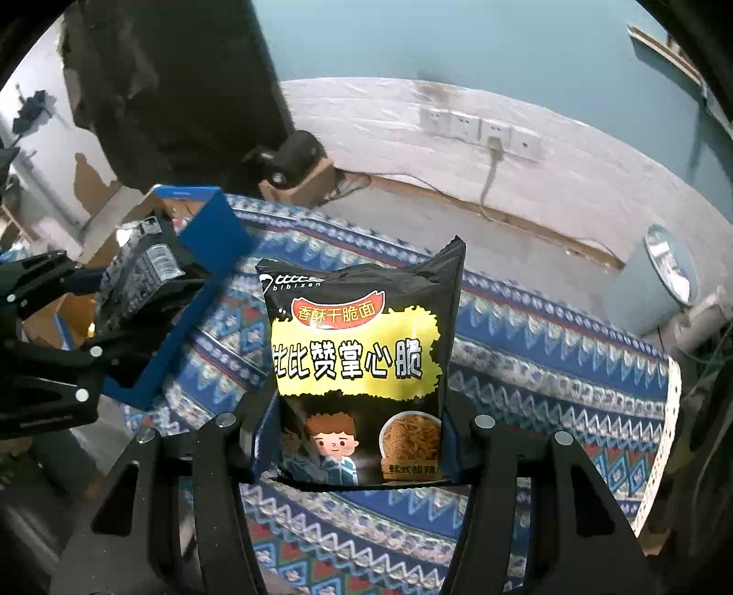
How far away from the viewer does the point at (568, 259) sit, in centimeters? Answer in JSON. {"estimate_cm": 70.1}
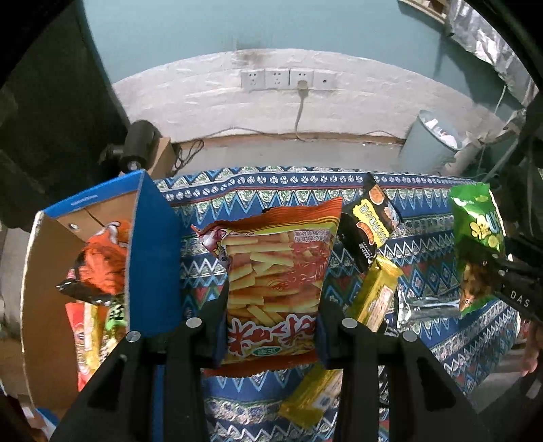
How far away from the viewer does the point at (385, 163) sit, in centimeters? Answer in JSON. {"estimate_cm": 81.9}
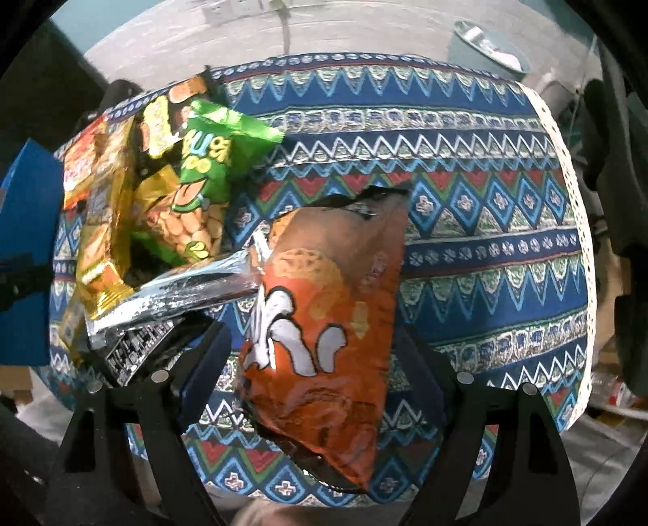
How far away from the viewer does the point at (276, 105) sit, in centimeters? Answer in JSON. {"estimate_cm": 19.8}
